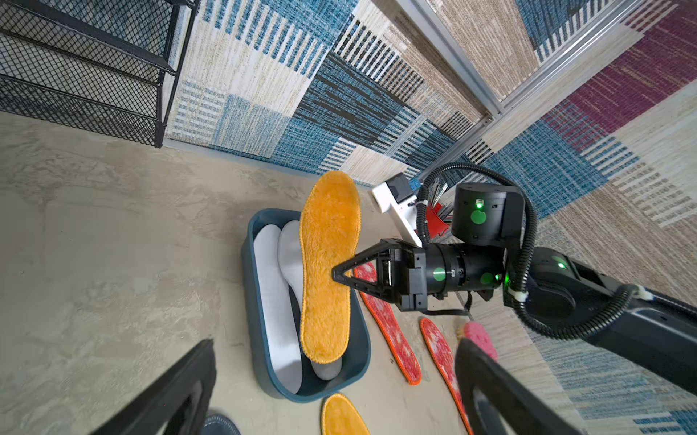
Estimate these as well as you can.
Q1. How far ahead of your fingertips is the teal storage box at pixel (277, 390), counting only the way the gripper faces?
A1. 8.6 centimeters.

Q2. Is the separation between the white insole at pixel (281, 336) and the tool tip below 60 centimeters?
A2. Yes.

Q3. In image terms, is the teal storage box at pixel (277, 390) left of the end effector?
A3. Yes.

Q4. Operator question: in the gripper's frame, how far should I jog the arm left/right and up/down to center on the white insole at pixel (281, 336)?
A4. Left: 7.6 centimeters / down: 20.5 centimeters.

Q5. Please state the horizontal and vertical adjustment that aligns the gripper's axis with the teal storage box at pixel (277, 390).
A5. Left: 6.3 centimeters / down: 18.5 centimeters.

